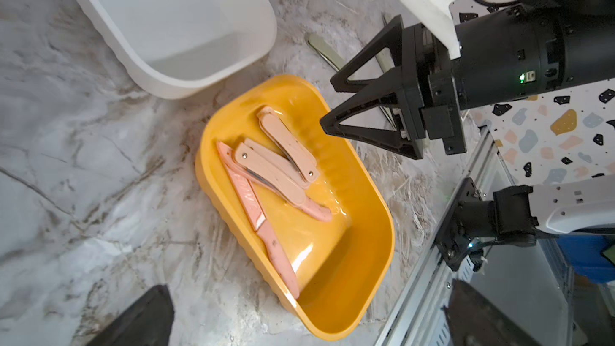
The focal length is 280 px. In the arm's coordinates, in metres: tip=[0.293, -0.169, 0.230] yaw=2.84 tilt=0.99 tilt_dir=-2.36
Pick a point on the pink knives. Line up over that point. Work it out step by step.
Pink knives: at (273, 161)
Spot straight below the gripper: (172, 268)
Error right in the image ≈ 0.091 m
Error up in the image ≈ 0.106 m
Image right, in the arm's axes = (cos(yaw), sin(yaw)) = (cos(2.84), sin(2.84)) = (-0.955, 0.297)
Image up, in the arm's axes = (-sin(yaw), cos(yaw)) = (-0.297, -0.955)
Move = error right × image right + error up × image up = 0.091 × (-0.955, 0.297) + 0.106 × (-0.297, -0.955) = (-0.118, -0.074) m
Target = tip + move = (0.293, -0.169) + (-0.118, -0.074) = (0.175, -0.243) m
Distance to move = √((-0.118)² + (-0.074)²) = 0.139 m
Already lined up (within 0.02 m)? 0.139 ≥ 0.02, so no
